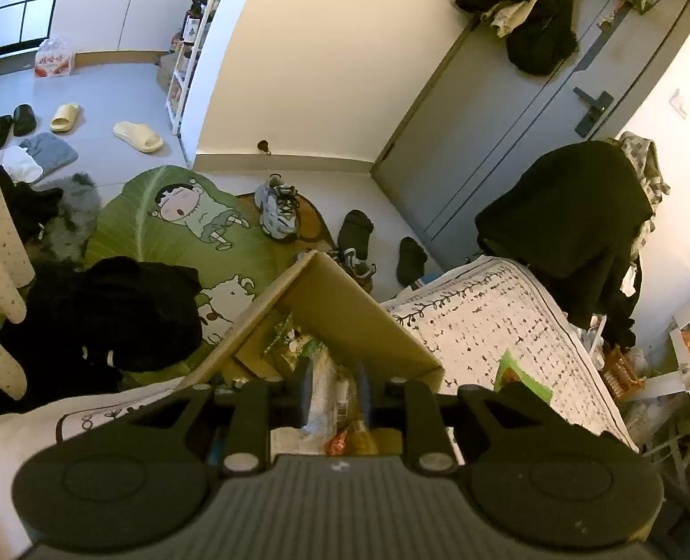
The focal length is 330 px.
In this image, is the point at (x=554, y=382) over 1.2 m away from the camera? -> No
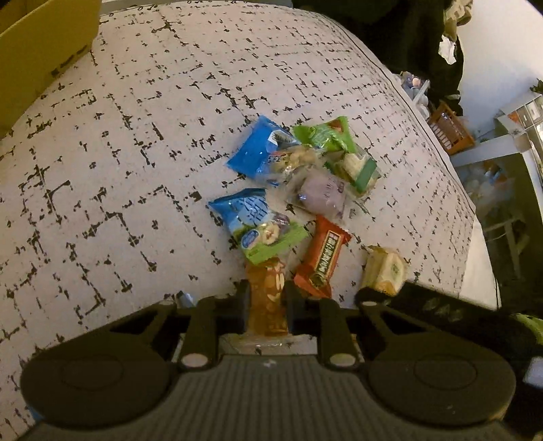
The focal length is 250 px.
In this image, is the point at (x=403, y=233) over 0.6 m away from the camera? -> No
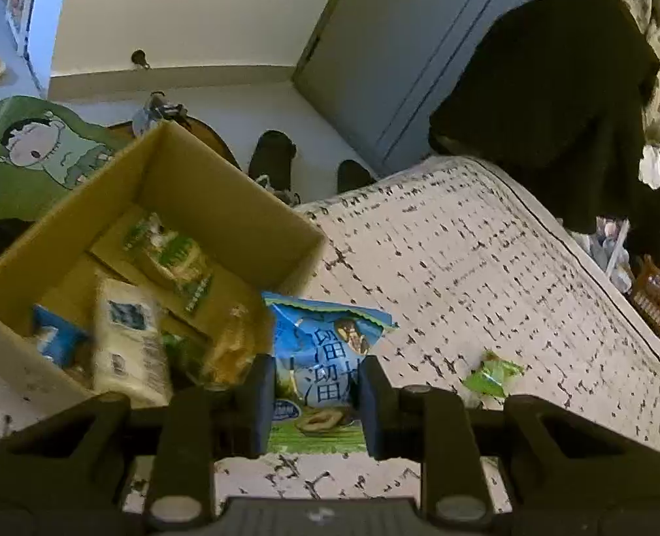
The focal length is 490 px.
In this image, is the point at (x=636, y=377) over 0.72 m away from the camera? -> No
